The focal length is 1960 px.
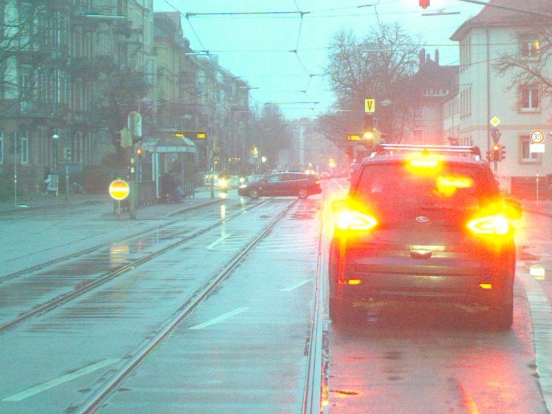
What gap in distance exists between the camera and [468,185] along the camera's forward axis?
18.7m

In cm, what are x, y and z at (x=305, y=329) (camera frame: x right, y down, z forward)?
(29, 118, 1898)

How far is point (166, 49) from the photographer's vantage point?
201 feet

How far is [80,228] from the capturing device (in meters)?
61.2

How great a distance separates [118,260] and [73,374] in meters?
46.5

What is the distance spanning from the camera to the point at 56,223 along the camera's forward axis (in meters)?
61.0

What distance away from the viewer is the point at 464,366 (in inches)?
611

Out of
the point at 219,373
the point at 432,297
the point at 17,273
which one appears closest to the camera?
the point at 219,373

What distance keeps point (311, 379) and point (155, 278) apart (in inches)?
1850

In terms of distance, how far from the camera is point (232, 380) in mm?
14562

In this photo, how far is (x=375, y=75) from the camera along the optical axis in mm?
61796

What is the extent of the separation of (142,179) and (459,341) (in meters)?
43.5

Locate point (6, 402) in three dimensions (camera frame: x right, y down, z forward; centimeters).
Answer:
(-177, 128, 1295)

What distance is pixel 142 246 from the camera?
6130cm

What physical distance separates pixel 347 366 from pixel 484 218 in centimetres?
374

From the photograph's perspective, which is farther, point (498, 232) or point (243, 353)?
point (498, 232)

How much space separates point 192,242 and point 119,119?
4.46 meters

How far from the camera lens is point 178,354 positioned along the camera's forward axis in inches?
649

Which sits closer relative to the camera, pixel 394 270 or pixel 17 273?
pixel 394 270

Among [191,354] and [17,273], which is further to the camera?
[17,273]

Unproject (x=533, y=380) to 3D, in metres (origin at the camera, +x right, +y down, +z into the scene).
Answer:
(1.93, 1.29, 14.60)

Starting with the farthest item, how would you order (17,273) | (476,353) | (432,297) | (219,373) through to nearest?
1. (17,273)
2. (432,297)
3. (476,353)
4. (219,373)

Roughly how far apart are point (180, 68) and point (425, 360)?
45470mm
